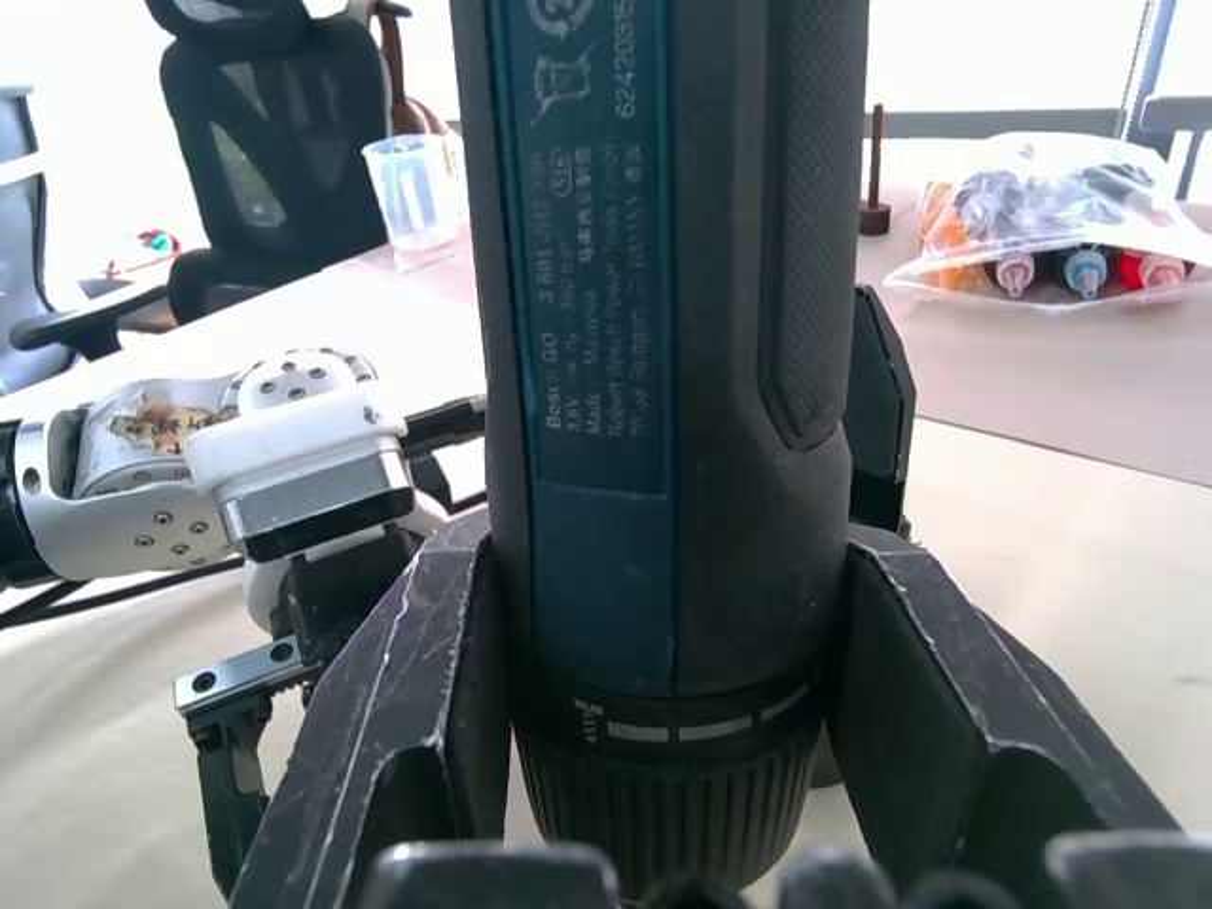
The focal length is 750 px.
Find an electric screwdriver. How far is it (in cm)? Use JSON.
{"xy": [663, 146], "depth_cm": 5.8}
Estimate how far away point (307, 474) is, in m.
0.18
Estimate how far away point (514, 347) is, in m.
0.07
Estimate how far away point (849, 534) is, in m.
0.08
